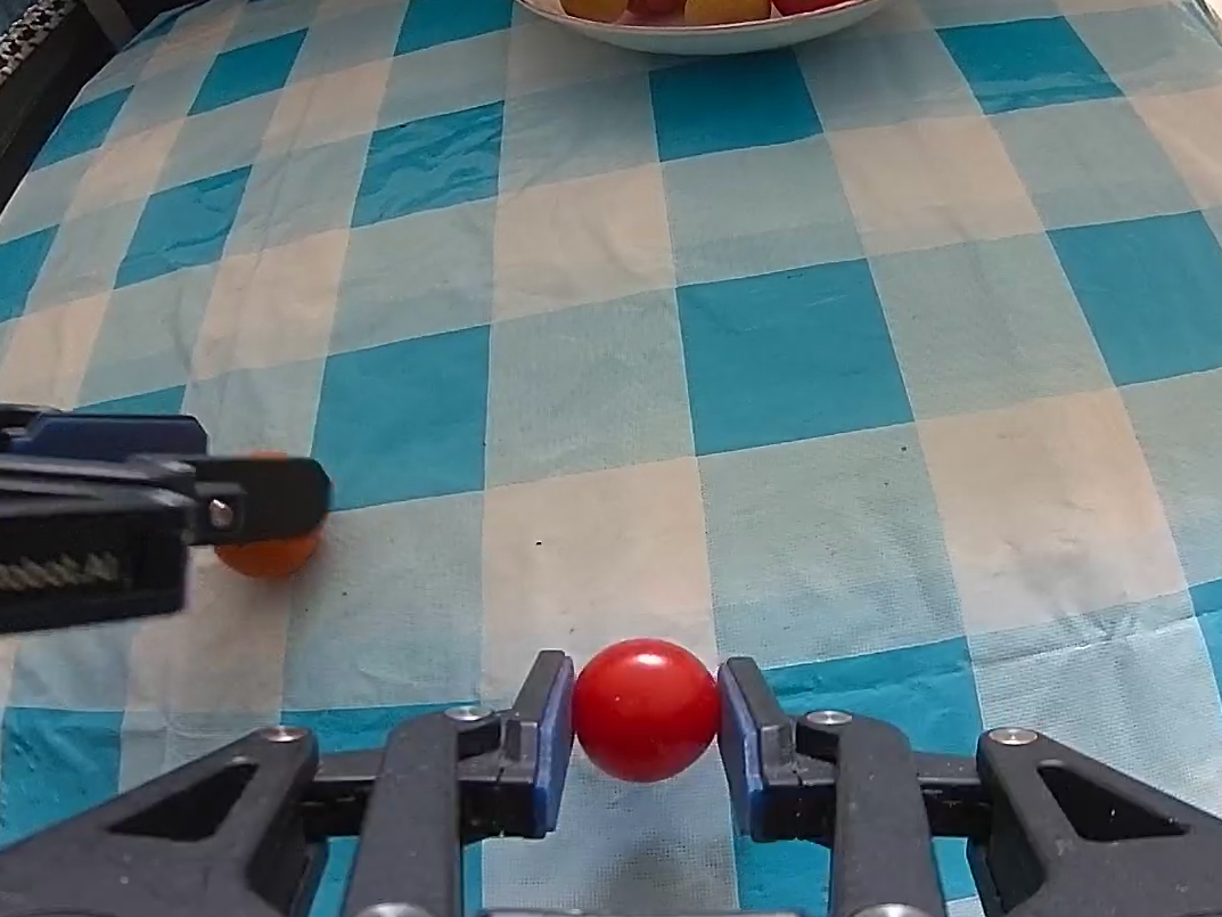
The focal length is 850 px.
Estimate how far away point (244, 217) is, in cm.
29.7
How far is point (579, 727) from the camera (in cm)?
13.5
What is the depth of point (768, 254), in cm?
24.0
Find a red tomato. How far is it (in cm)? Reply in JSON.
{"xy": [645, 709], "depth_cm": 13.0}
